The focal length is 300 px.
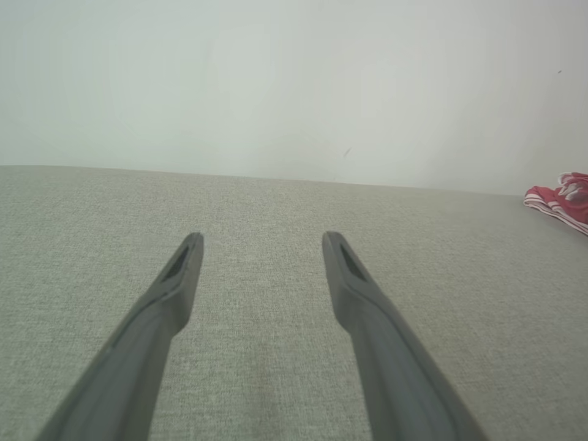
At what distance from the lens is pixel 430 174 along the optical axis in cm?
68.0

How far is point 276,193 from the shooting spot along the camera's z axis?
36.5cm

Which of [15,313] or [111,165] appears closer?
[15,313]

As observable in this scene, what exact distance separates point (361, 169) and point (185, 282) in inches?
23.37

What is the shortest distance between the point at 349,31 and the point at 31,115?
550 millimetres

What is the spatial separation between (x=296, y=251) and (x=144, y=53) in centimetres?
42.0

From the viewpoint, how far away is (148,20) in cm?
42.6

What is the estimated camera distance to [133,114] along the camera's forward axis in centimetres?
48.2

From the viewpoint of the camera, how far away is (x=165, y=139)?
1.691ft

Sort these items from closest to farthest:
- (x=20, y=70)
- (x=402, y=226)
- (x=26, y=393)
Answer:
(x=26, y=393), (x=402, y=226), (x=20, y=70)

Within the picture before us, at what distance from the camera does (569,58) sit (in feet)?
1.996

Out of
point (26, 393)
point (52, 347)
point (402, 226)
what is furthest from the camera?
point (402, 226)

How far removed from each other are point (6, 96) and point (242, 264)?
0.521 metres

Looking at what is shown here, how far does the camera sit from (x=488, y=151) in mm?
682

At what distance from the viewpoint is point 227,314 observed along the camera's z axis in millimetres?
191

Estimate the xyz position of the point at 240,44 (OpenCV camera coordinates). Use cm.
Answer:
(-8.6, -28.5, 47.4)

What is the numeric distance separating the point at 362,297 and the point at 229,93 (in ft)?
1.665

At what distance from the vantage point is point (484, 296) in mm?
261

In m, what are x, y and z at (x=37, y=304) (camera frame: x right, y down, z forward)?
(-0.166, 0.054, 0.167)

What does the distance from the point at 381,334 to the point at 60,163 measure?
61.9 centimetres

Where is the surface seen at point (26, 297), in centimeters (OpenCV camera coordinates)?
(-17.7, 5.1, 16.9)

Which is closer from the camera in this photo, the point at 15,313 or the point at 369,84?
the point at 15,313

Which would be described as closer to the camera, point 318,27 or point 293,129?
point 318,27
